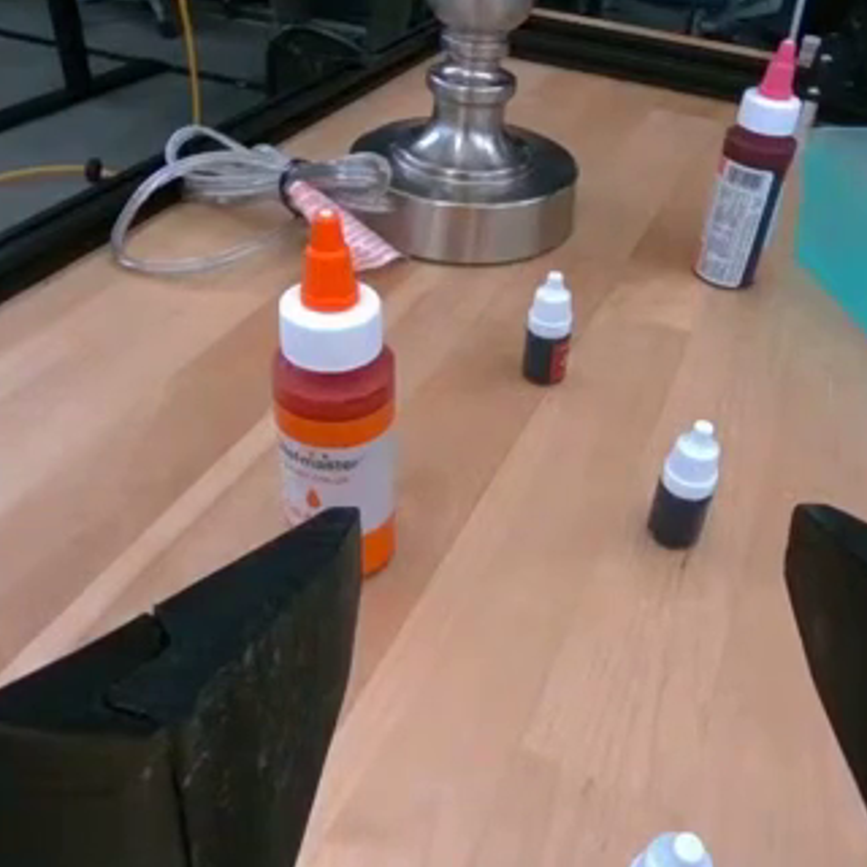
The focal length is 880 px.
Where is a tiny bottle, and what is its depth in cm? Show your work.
Location: (554, 302)
Opposite edges: (542, 384), (555, 271)
Size in the image = √((555 − 542)² + (384 − 271)²) = 114 px
Real size ≈ 4.9 cm
Depth = focal length × real size / size in the image = 880 × 4.9 / 114 = 37.8 cm
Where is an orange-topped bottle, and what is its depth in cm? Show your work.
Location: (337, 358)
Opposite edges: (275, 392), (394, 392)
Size in the image = 394 − 275 = 119 px
Real size ≈ 3.3 cm
Depth = focal length × real size / size in the image = 880 × 3.3 / 119 = 24.4 cm
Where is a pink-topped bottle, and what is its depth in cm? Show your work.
Location: (762, 134)
Opposite edges: (722, 284), (788, 41)
Size in the image = √((788 − 722)² + (284 − 41)²) = 252 px
Real size ≈ 11.9 cm
Depth = focal length × real size / size in the image = 880 × 11.9 / 252 = 41.6 cm
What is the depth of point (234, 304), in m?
0.41
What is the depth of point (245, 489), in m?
0.31
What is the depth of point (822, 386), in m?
0.40
